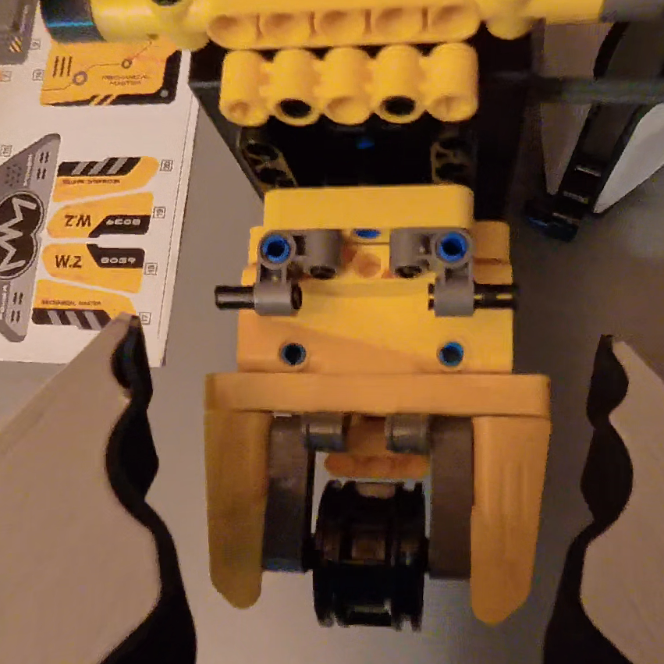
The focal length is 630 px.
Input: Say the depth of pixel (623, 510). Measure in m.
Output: 0.079 m
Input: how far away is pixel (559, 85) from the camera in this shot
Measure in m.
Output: 0.120 m
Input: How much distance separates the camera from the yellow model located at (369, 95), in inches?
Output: 3.9 in
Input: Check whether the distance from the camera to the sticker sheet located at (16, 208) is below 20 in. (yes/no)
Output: yes
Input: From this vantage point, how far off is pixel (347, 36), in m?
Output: 0.097 m
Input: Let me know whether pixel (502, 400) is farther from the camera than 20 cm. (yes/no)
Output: no
